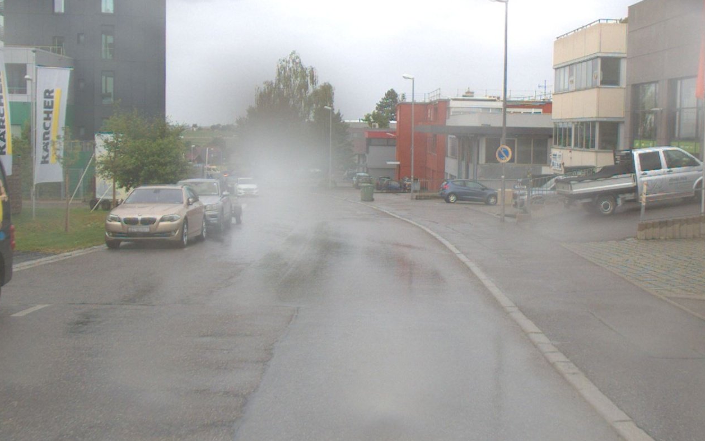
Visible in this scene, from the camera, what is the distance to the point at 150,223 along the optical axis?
21.2m

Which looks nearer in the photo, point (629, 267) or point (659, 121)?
point (629, 267)

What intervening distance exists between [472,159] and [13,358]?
6730 cm

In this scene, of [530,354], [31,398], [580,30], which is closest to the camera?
[31,398]

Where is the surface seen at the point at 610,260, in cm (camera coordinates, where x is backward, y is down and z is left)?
(-1687, 72, -485)

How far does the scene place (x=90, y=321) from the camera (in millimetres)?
9891

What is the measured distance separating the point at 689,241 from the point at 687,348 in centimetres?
1398

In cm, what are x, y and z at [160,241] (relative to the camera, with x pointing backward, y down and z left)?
(-2126, 45, 446)

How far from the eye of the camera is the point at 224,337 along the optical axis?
29.5 feet

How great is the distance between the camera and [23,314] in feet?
34.2

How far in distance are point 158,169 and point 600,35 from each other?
80.7ft

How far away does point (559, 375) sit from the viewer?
7.54 m

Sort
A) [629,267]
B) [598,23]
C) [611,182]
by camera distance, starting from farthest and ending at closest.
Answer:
1. [598,23]
2. [611,182]
3. [629,267]

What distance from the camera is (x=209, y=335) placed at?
29.8ft

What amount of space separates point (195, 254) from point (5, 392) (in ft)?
42.2

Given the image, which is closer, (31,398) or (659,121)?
(31,398)

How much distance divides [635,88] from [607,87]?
231 inches

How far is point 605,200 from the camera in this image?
2952cm

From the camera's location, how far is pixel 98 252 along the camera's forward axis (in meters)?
19.8

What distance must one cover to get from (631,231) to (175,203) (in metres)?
11.7

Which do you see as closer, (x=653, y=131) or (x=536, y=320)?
(x=536, y=320)

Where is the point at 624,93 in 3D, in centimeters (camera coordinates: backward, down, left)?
(-4750, -646, -1451)

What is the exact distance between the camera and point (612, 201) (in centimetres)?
2949
